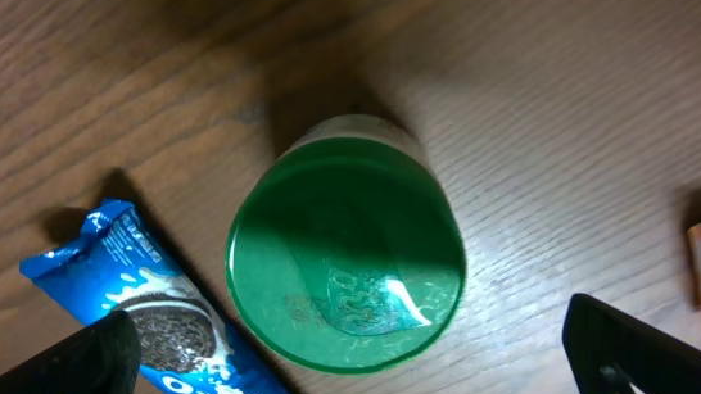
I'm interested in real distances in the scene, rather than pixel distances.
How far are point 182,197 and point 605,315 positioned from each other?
0.18 m

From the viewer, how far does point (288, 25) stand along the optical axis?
0.569ft

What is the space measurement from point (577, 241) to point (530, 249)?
0.069 feet

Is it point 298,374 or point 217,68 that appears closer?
point 217,68

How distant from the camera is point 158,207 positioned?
201mm

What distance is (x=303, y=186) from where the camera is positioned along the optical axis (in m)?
0.11

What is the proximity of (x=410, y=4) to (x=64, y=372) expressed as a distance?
164mm

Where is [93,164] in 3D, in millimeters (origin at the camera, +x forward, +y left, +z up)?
(196, 124, 15)

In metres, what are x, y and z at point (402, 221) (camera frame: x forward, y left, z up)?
(0.106, -0.013, -0.006)

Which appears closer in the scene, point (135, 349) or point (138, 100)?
point (135, 349)

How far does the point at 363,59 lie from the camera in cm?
17.6

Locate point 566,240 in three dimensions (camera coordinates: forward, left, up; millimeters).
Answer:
(195, -100, -20)

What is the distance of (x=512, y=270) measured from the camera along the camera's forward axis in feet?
0.66

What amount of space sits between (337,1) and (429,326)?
0.430ft

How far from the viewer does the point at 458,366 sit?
8.62 inches

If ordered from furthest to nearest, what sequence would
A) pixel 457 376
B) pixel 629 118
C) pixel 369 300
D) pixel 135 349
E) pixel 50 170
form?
1. pixel 457 376
2. pixel 50 170
3. pixel 629 118
4. pixel 369 300
5. pixel 135 349

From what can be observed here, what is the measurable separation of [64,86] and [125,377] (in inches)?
6.20

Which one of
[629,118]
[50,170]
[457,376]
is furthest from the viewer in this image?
[457,376]

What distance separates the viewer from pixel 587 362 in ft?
0.28

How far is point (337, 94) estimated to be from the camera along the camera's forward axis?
181 millimetres

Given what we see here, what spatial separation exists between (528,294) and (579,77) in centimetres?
10.2

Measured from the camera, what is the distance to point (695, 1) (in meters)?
0.16

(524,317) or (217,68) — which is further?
(524,317)
